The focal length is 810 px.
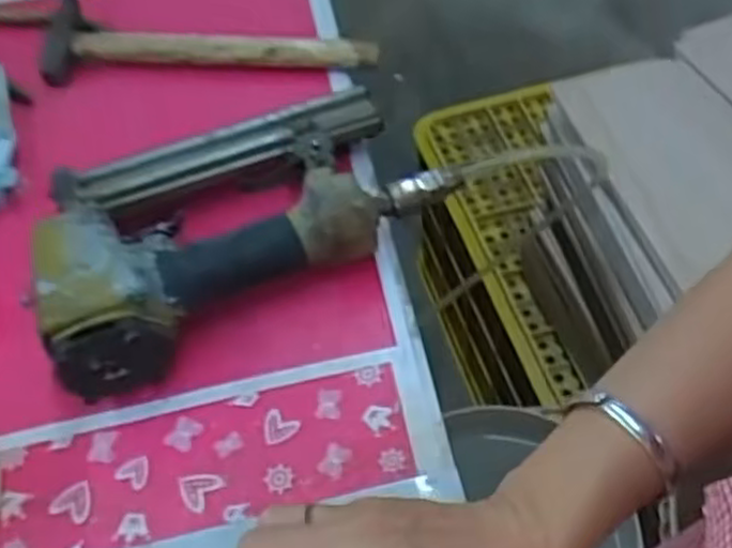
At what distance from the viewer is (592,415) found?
1.183ft

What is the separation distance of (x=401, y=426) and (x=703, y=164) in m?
0.54

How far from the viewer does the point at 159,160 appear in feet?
1.78

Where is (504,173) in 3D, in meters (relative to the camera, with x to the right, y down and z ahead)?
(0.183, -0.129, 1.059)

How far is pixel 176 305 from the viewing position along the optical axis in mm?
470

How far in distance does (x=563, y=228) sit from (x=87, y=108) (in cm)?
43.2

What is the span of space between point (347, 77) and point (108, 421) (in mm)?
310

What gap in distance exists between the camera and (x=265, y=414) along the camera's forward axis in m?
0.46

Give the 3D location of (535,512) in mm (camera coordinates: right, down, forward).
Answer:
(75, 105, 344)

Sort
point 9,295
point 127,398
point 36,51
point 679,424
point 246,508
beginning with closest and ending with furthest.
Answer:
point 679,424 < point 246,508 < point 127,398 < point 9,295 < point 36,51

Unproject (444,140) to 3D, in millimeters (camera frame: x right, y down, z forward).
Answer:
(113, -182, 1136)

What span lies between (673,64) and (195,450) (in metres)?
0.56

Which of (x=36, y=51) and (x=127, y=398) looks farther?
(x=36, y=51)

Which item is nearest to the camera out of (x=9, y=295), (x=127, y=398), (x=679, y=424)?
(x=679, y=424)

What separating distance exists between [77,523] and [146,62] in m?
0.35

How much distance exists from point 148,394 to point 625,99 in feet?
1.71

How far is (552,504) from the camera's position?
34.2cm

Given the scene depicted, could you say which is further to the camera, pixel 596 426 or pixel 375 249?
pixel 375 249

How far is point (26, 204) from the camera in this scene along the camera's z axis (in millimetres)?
578

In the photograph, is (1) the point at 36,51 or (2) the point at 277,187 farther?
(1) the point at 36,51

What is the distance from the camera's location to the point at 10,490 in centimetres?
45.3

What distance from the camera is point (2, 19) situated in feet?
2.29

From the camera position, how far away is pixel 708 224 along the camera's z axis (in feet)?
2.82
